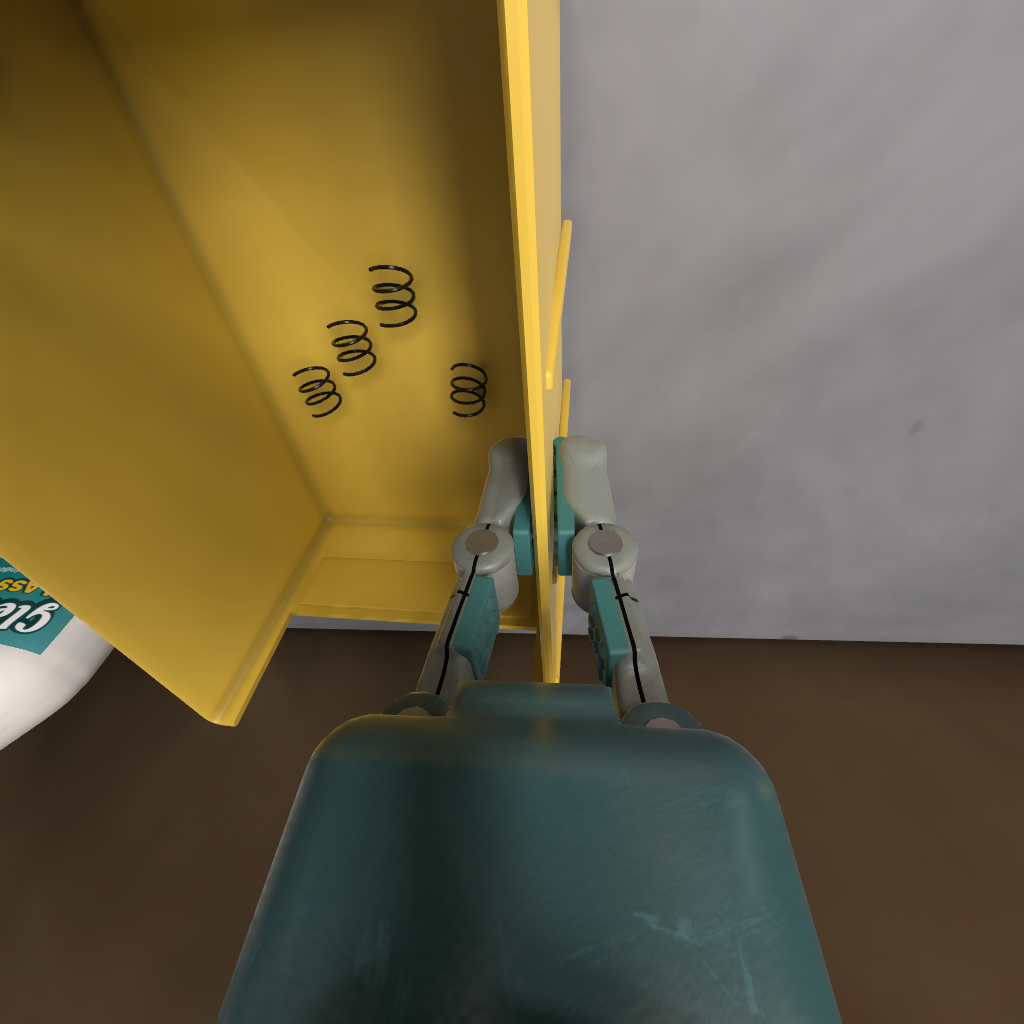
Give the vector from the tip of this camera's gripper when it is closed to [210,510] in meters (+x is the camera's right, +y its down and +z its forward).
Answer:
(-0.134, 0.006, 0.079)

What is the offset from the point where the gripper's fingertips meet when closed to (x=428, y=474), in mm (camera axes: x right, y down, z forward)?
(-53, -14, 133)

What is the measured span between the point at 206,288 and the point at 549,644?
7.59 inches

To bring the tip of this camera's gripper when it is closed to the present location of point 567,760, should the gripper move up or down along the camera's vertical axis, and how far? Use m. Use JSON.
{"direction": "down", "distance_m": 0.035}

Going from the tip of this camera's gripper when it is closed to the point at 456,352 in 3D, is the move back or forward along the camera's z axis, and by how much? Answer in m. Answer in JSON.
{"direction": "forward", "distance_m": 0.083}

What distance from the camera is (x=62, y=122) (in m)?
0.138

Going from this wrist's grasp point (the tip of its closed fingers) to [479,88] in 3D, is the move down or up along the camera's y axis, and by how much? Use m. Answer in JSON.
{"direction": "up", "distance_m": 0.120}

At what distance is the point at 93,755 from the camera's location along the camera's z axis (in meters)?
0.332

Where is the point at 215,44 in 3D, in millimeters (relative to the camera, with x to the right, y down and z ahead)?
(-89, -140, 142)

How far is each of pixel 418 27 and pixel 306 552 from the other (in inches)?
8.89

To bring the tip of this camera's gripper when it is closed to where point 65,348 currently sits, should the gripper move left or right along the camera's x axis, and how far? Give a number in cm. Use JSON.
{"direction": "left", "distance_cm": 14.1}

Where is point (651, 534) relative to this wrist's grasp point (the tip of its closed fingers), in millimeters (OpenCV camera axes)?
(74, 20, 163)

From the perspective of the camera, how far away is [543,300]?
7.6 centimetres

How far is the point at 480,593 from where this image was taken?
88 millimetres

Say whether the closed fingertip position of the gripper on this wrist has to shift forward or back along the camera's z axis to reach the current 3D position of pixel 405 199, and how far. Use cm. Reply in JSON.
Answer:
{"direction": "forward", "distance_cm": 4.5}

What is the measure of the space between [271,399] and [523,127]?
0.214 m

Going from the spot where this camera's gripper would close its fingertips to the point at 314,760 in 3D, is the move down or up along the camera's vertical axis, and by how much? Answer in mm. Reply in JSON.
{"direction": "down", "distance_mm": 37}

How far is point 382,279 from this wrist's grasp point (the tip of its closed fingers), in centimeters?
12.1

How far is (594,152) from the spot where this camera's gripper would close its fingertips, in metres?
0.121

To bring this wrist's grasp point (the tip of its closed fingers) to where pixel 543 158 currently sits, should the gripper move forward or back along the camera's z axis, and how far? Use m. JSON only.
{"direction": "back", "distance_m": 0.048}
